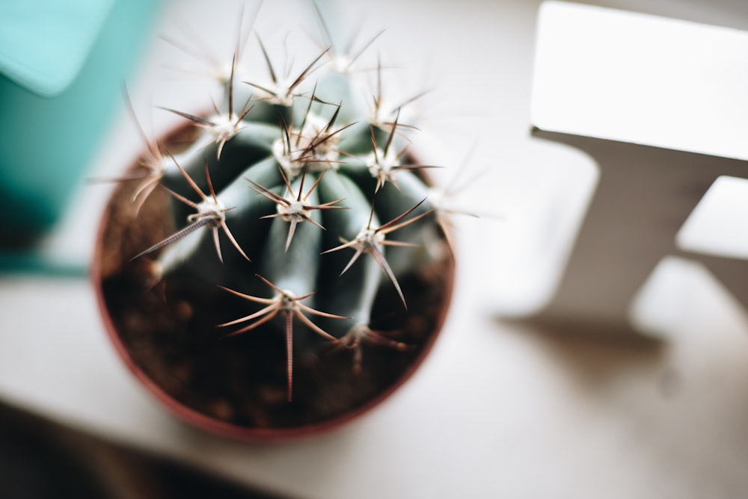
**Question:** Tell me which of point (x=683, y=388) and the pot rim @ (x=239, y=429) is more distant from the lens.
**Answer:** point (x=683, y=388)

**Question:** Tell me how far into the scene point (x=658, y=296) sits, measured from the camera. I need it in cm. Number only.
**Answer:** 25.1

**Question:** Compared with the terracotta pot @ (x=253, y=357), is point (x=678, y=43) farther from the camera?
**Answer:** No.

**Question:** Please report the distance between the lens and point (x=492, y=270). I need it in cm. Number only.
**Answer:** 25.9

**Question:** How far apart, point to point, are the pot rim @ (x=239, y=429) and point (x=683, y=388)? I need it in cm. Number only.
**Answer:** 13.5

